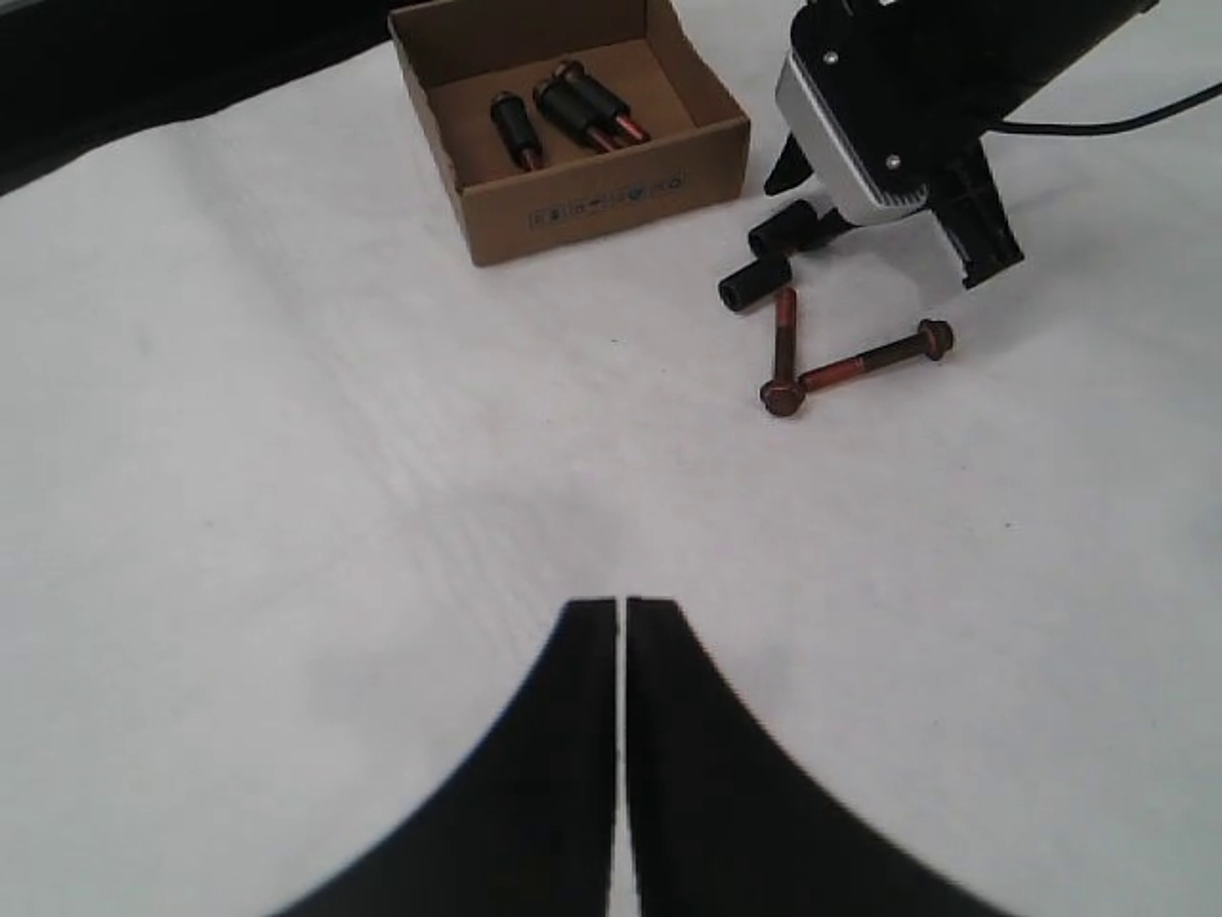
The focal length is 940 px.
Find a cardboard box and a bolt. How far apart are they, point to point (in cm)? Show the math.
Cardboard box: pixel (464, 48), depth ≈ 53.3 cm
Bolt: pixel (930, 342), depth ≈ 43.1 cm
Gap in the image plane ≈ 28.6 cm
Depth gap = 53.3 − 43.1 = 10.2 cm
Distance = √(gap in the image plane² + depth gap²) = √(28.6² + 10.2²) = 30.4 cm
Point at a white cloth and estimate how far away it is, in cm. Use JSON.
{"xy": [319, 459], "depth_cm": 41.9}
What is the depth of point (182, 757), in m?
0.354
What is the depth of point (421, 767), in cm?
35.0
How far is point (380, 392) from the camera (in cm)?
43.7
